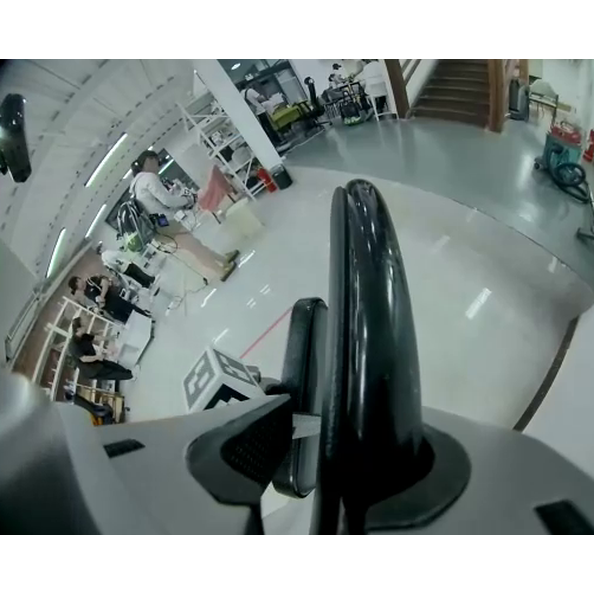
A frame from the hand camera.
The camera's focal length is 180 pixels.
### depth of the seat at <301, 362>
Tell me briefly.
0.287 m from the camera.

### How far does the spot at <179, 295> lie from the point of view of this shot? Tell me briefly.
It's 2.619 m away.

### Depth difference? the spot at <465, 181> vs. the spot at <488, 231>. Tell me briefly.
That's about 0.120 m.

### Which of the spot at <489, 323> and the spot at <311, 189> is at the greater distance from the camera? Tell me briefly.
The spot at <311, 189> is farther.

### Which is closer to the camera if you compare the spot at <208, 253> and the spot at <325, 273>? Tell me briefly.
The spot at <325, 273>, I think.

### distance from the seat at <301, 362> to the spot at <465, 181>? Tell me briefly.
Around 1.457 m.

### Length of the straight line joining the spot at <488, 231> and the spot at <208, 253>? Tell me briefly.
2.465 m or so.

